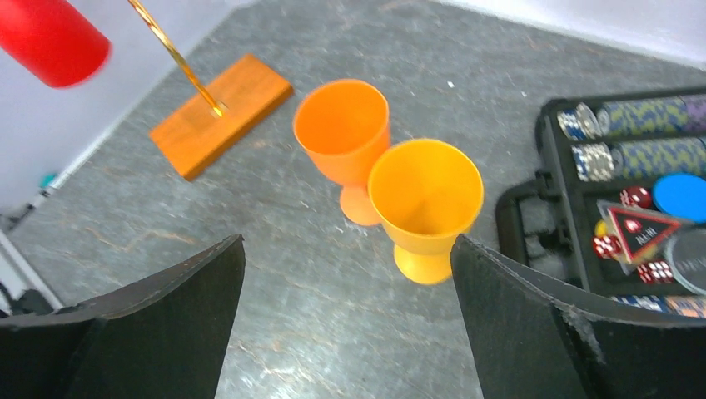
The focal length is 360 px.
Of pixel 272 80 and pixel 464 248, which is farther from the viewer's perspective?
pixel 272 80

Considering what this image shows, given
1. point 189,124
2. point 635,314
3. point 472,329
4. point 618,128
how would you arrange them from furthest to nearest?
point 189,124
point 618,128
point 472,329
point 635,314

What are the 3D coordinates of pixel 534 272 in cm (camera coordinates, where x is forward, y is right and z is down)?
(10.1, 5.2, 2.0)

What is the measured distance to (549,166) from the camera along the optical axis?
384mm

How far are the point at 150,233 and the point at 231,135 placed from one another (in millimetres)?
180

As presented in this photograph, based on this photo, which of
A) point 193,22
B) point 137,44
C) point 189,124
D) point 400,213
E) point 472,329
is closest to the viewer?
point 472,329

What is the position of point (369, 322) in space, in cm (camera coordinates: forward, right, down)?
(39.3, 2.0, 13.4)

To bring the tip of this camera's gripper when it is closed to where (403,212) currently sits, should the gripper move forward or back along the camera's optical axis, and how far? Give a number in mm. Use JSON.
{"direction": "forward", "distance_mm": 200}

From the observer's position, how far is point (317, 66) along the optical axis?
58.2 cm

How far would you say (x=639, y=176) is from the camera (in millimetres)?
348

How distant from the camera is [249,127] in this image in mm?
541

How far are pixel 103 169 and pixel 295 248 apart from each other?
37.3 cm

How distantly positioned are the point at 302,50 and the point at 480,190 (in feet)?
1.507

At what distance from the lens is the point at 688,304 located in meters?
0.285

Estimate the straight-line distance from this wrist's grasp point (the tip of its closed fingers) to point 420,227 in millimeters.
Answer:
229

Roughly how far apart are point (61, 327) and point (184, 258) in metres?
0.459

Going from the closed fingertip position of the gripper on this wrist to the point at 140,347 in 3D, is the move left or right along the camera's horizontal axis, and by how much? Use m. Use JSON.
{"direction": "left", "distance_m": 0.043}

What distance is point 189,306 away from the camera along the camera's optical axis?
0.320ft

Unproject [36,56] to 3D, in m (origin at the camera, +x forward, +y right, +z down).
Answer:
(0.355, -0.313, -0.143)

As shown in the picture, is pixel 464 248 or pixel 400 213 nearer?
pixel 464 248

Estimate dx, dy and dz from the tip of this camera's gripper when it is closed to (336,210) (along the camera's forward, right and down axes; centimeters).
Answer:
(31.1, -1.7, -0.4)

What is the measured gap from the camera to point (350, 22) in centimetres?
61.1

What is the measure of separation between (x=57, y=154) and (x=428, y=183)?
0.672 meters

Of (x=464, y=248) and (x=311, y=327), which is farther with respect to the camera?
(x=311, y=327)

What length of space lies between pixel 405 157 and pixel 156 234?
38.5cm

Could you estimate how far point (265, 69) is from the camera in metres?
0.573

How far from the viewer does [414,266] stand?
0.403 meters
